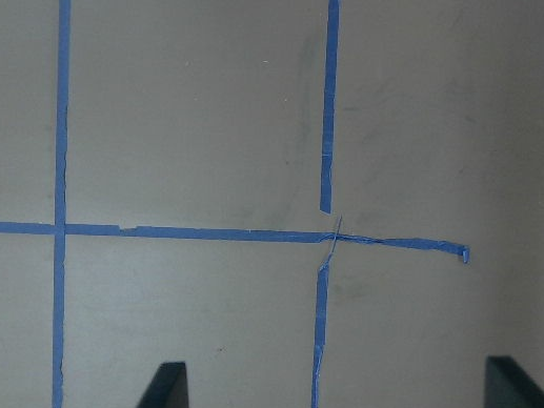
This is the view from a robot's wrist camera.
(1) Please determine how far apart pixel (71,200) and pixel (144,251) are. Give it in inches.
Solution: Approximately 3.2 inches.
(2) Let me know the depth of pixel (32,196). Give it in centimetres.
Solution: About 45.9 centimetres from the camera.
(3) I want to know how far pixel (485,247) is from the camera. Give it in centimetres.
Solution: Estimated at 44.5 centimetres.
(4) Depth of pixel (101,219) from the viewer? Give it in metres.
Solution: Looks like 0.458 metres.
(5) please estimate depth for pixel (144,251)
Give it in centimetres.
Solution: I'd say 45.9 centimetres.
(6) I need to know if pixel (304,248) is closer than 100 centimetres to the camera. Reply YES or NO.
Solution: YES
